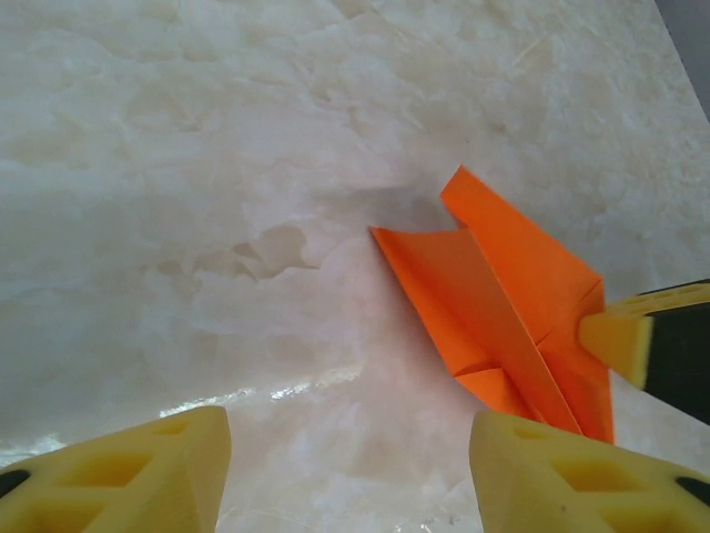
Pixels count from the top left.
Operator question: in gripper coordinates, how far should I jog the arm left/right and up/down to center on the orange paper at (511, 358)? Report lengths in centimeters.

Shift 8.0 centimeters right and 6.3 centimeters down.

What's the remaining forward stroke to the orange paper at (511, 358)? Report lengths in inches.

That'd be 4.2 inches.

